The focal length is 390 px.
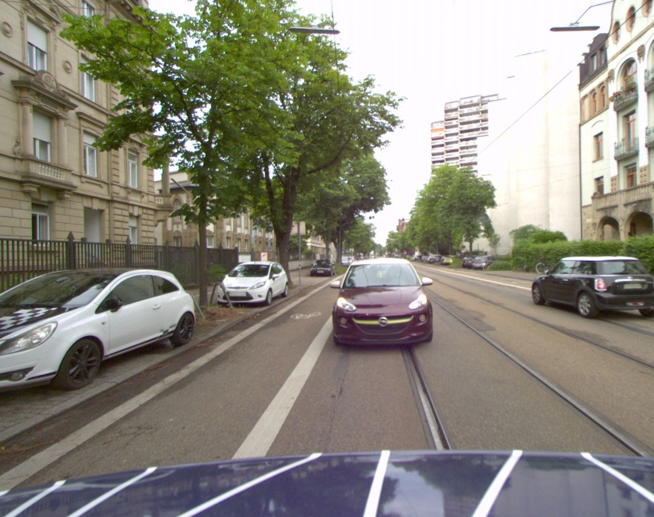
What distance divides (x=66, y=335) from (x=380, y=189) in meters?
41.0

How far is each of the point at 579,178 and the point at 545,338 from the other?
36.3m

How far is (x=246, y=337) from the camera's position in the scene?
8.97 metres

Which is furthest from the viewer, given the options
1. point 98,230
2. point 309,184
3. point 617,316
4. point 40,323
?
point 98,230

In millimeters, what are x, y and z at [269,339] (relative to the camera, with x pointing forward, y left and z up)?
(8459, 1085, -1704)

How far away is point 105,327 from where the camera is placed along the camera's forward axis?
5.88 metres

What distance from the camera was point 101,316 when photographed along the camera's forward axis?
5.93 meters

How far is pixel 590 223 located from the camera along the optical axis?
28623mm

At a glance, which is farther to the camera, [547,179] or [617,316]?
[547,179]

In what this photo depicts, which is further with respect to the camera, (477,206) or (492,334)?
(477,206)

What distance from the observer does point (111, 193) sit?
2328 centimetres

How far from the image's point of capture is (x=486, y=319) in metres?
8.94

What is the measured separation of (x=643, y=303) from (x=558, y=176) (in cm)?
3519

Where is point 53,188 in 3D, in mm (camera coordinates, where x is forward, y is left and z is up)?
(19187, 11627, 3048)

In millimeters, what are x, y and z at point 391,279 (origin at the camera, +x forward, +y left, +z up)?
(8271, -1465, -456)

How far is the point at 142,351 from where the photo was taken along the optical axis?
6.67 metres

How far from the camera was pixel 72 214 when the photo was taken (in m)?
20.7

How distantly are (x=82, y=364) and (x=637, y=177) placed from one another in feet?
99.3

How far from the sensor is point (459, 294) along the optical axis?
1434 centimetres

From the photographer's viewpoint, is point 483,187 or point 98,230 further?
point 483,187

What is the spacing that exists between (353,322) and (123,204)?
2190 centimetres

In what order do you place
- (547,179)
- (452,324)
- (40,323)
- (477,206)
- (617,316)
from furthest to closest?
1. (477,206)
2. (547,179)
3. (452,324)
4. (617,316)
5. (40,323)

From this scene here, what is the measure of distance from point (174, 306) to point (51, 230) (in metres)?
15.4
